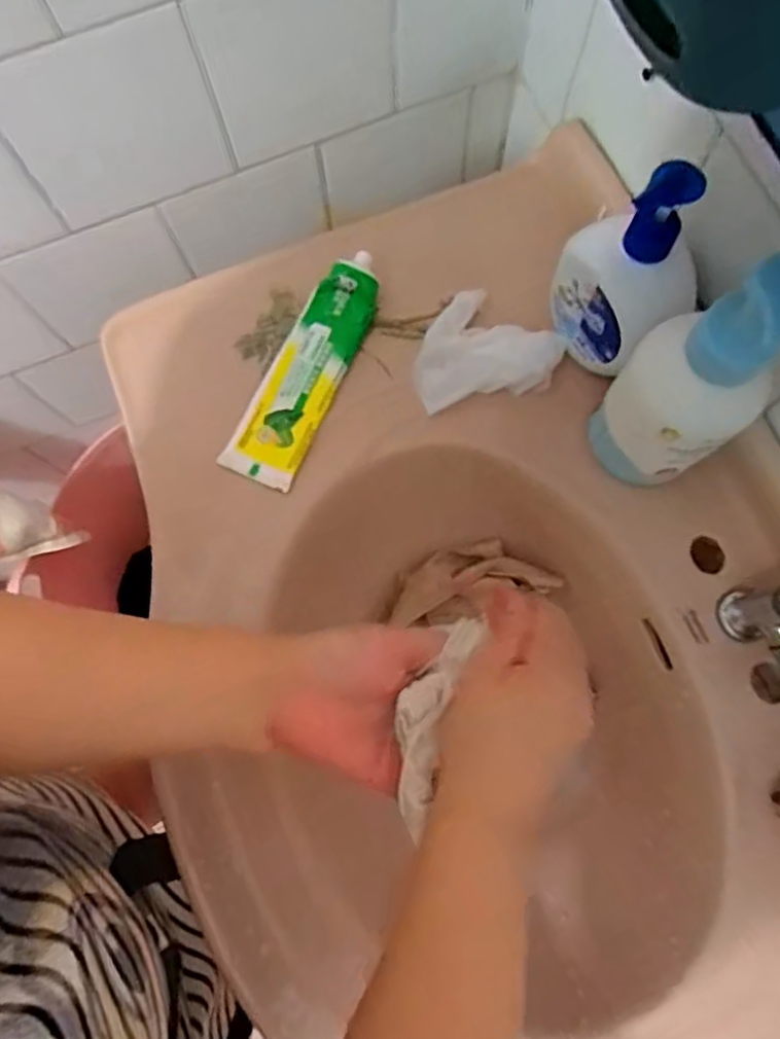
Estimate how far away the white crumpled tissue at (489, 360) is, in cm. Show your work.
Opposite edges: (416, 355), (564, 355)
Physical size ≈ 11.5 cm
Size in pixels = 564 − 416 = 148 px
Focal length ≈ 660 px
Depth = focal length × physical size ÷ size in pixels = 660 × 11.5 ÷ 148 = 51.3 cm
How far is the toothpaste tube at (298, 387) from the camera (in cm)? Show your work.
Opposite edges: (364, 252), (251, 480)
Physical size ≈ 19.9 cm
Size in pixels = √((364 − 251)² + (480 − 252)²) = 254 px
Depth = focal length × physical size ÷ size in pixels = 660 × 19.9 ÷ 254 = 51.7 cm
